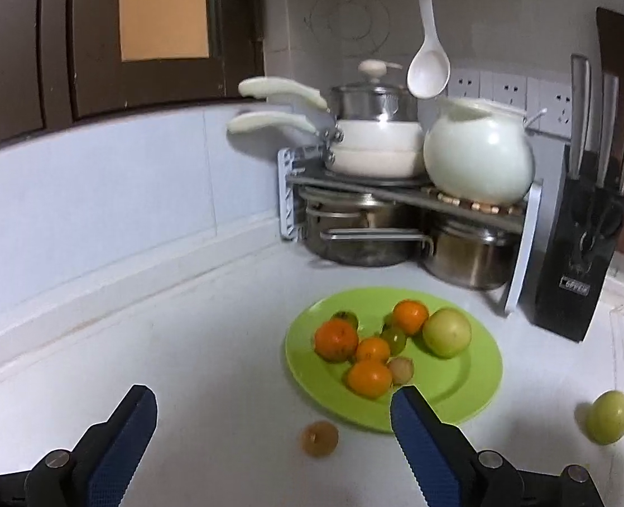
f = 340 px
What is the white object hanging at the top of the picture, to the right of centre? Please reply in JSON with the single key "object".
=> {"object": "spoon"}
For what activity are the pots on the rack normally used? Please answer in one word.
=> Cooking
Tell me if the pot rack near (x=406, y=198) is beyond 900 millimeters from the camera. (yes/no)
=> No
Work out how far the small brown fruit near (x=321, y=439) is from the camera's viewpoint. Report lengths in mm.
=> 217 millimeters
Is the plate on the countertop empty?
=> No, it holds fruit.
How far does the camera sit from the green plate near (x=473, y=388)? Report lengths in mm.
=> 268 millimeters
